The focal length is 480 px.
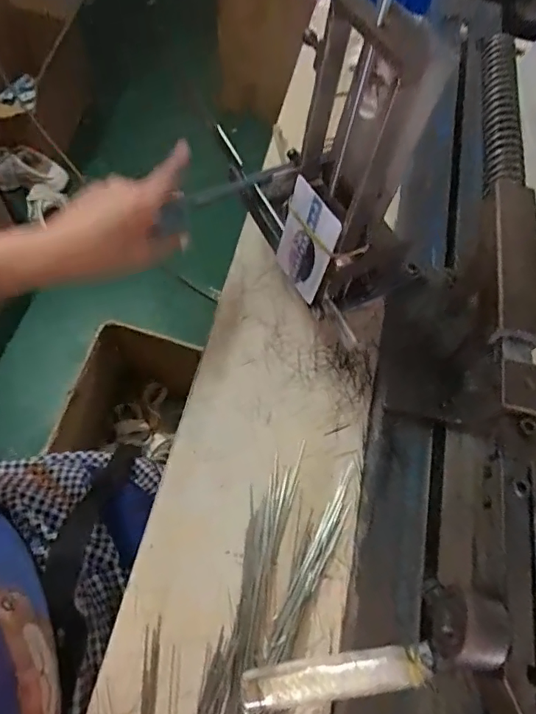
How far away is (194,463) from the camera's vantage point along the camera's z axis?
1.310ft

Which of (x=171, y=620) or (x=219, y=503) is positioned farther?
(x=219, y=503)

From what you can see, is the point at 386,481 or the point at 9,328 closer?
the point at 386,481

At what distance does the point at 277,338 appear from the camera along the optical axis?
45.9cm

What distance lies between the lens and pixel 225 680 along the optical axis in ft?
1.10

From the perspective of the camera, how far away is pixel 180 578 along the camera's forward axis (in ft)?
1.19

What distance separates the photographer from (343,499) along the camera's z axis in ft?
1.31

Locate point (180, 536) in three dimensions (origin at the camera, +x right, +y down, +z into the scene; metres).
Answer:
(-0.068, 0.139, 0.376)

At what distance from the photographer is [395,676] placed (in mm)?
228

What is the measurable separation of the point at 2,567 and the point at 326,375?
28.7cm

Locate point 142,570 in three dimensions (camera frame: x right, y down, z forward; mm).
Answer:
(-94, 161, 364)

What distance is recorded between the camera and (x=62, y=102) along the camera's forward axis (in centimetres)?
130.5

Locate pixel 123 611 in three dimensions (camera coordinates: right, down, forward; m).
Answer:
(-0.105, 0.185, 0.352)

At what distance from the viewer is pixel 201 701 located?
33.1 cm

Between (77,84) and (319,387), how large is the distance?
3.933 feet

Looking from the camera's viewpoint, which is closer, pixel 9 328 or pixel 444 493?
pixel 444 493

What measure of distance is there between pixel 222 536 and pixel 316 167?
0.938 feet

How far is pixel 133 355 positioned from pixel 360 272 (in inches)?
27.61

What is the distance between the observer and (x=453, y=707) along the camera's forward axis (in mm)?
306

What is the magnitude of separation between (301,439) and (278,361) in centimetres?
7.6

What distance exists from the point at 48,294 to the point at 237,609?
0.96m

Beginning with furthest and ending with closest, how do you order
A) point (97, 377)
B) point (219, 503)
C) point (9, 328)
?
point (9, 328), point (97, 377), point (219, 503)

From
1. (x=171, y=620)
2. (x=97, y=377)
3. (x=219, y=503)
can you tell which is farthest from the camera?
(x=97, y=377)
